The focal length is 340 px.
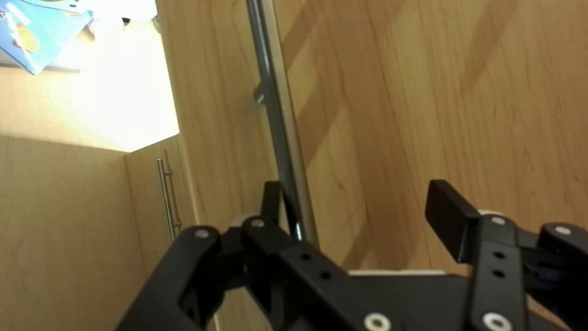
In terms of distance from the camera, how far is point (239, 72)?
18.0 cm

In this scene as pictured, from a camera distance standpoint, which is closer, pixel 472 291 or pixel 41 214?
pixel 472 291

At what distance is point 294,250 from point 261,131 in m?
0.096

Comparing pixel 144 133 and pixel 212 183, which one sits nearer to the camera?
pixel 212 183

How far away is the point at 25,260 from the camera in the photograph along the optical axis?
2.689ft

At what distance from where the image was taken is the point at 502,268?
0.090 meters

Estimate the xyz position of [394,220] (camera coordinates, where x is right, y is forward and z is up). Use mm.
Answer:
(59, 203, -33)

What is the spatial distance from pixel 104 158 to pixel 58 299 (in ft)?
1.252

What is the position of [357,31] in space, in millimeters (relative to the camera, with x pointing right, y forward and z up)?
(37, 206, 82)

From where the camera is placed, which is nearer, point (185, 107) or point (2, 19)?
point (185, 107)

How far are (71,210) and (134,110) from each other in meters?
0.347

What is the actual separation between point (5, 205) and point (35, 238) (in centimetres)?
10.3

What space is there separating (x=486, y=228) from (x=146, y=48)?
121.7 cm

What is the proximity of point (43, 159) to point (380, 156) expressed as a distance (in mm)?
975

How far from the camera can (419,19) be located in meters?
0.219

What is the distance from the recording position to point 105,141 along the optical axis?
0.989 meters

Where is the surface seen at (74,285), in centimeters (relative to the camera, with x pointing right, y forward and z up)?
(-58.2, 88.2, -31.0)

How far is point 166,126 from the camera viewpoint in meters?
1.127

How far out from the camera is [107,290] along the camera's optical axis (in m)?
0.933

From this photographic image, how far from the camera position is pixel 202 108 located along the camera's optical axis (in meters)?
0.173

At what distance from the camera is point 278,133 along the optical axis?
148 mm

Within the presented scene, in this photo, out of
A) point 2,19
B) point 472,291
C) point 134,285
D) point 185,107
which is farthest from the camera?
point 134,285

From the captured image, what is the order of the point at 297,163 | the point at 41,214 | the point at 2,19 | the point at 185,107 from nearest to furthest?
the point at 297,163 < the point at 185,107 < the point at 2,19 < the point at 41,214
